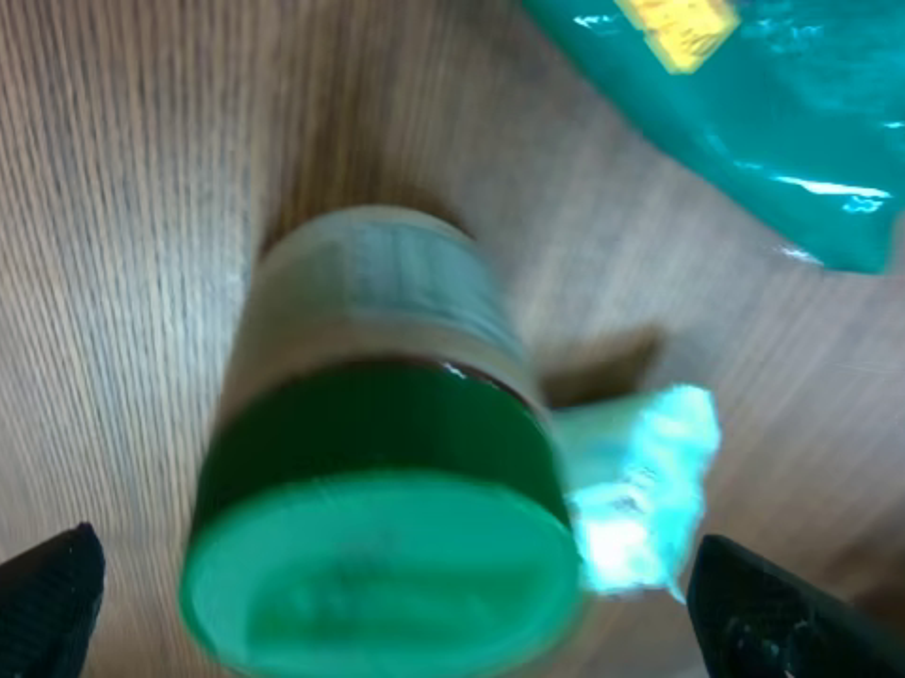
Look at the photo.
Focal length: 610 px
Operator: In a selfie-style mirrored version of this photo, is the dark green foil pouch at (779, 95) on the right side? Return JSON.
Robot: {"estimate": "no"}
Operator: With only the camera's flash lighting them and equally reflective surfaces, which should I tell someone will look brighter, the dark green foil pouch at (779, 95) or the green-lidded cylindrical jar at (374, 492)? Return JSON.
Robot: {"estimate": "the green-lidded cylindrical jar"}
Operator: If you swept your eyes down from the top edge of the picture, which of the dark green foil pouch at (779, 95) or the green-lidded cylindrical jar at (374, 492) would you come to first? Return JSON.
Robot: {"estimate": "the dark green foil pouch"}
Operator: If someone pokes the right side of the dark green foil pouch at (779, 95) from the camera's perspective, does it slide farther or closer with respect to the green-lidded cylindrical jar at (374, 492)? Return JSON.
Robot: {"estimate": "closer"}
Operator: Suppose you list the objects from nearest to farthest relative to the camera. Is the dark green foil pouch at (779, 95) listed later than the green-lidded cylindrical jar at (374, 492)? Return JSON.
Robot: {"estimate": "yes"}
